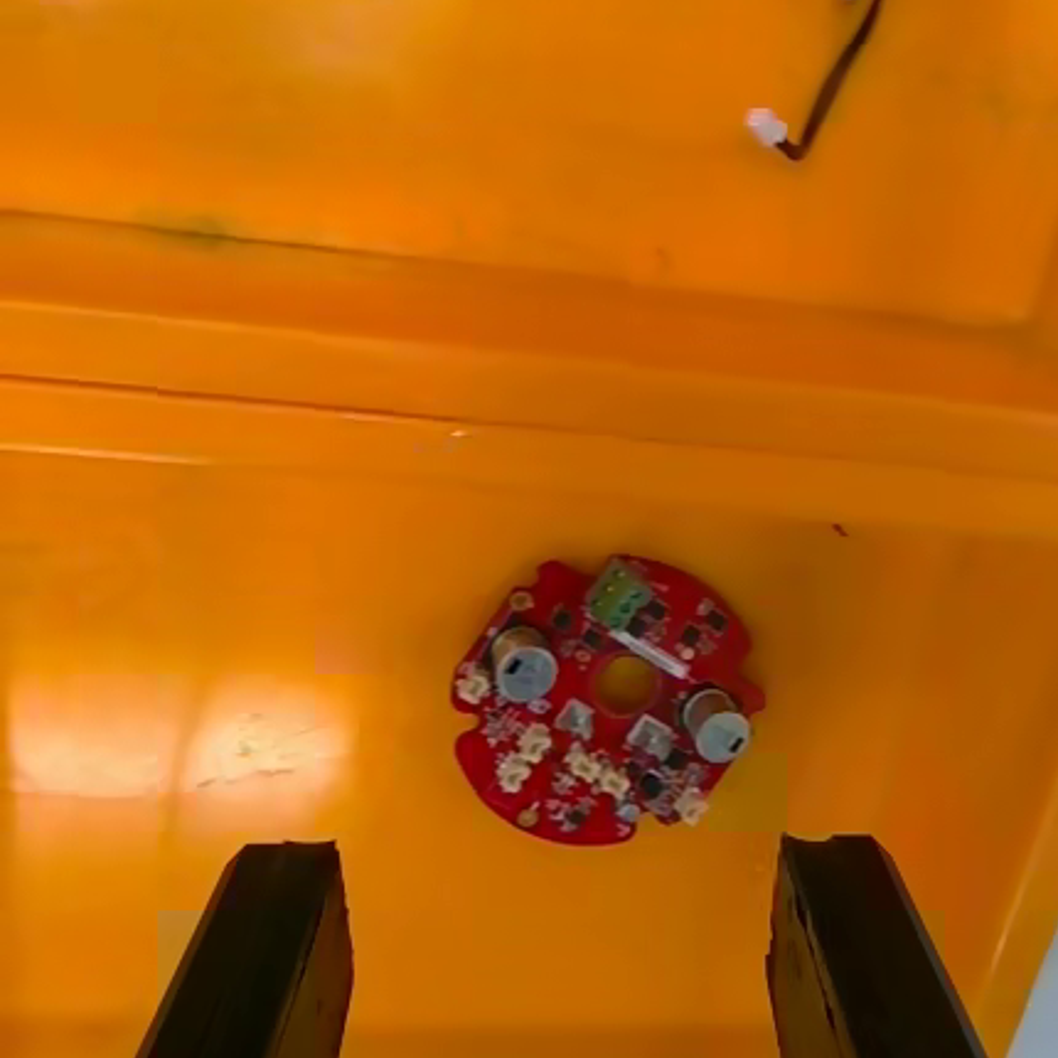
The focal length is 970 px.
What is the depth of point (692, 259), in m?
0.255
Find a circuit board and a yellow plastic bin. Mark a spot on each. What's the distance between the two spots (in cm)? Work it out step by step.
Circuit board: pixel (547, 736), depth ~ 27.8 cm
Yellow plastic bin: pixel (183, 638), depth ~ 27.4 cm
Difference in the image plane ~ 10.8 cm
Depth difference = 27.8 - 27.4 = 0.4 cm
Distance = sqrt(difference in the image plane**2 + depth difference**2) = sqrt(10.8**2 + 0.4**2) = 10.8 cm
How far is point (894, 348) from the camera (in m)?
0.242
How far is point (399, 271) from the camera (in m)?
0.244
